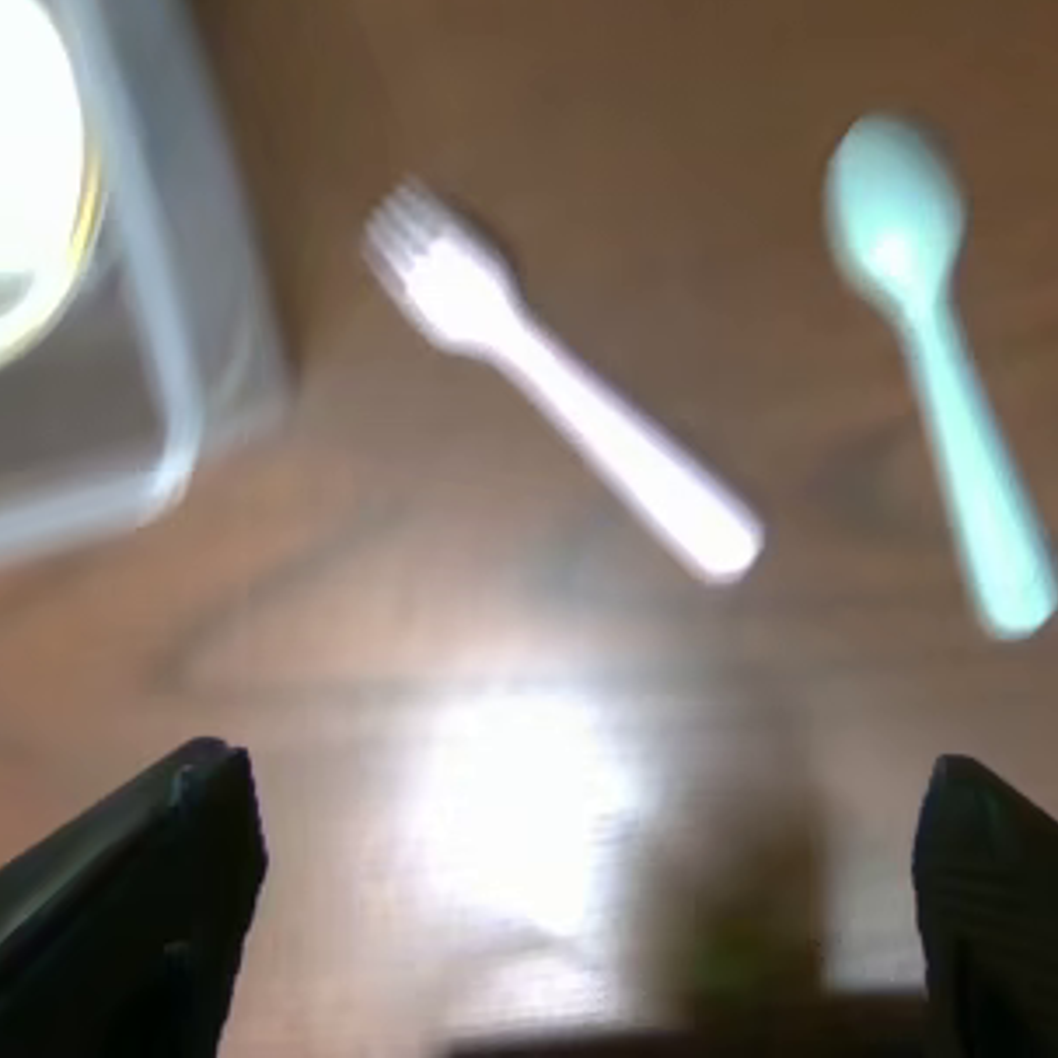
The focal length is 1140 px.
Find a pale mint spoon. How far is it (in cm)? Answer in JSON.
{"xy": [888, 190], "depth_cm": 33.0}
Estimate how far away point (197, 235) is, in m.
0.336
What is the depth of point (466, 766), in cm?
37.7
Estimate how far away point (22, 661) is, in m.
0.393
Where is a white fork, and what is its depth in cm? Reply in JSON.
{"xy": [438, 270], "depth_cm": 35.1}
